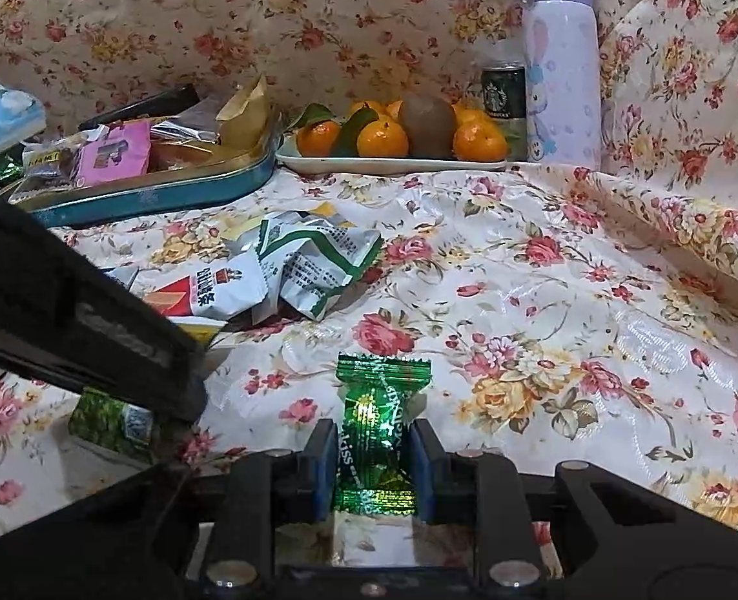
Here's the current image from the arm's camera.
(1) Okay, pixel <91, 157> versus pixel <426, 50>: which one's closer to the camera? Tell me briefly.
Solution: Of pixel <426, 50> and pixel <91, 157>, the one nearer the lens is pixel <91, 157>.
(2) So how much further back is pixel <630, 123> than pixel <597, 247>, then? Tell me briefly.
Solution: The depth gap between pixel <597, 247> and the farther pixel <630, 123> is 6.7 cm.
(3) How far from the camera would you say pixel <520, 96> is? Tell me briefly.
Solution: From the viewpoint of this photo, pixel <520, 96> is 38.2 cm away.
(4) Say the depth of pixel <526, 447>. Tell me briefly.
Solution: Pixel <526, 447> has a depth from the camera of 15.7 cm.
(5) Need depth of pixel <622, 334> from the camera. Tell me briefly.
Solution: In camera coordinates, pixel <622, 334> has a depth of 19.5 cm.
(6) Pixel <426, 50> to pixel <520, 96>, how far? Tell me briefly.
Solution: Going straight from pixel <426, 50> to pixel <520, 96> covers 10.6 cm.
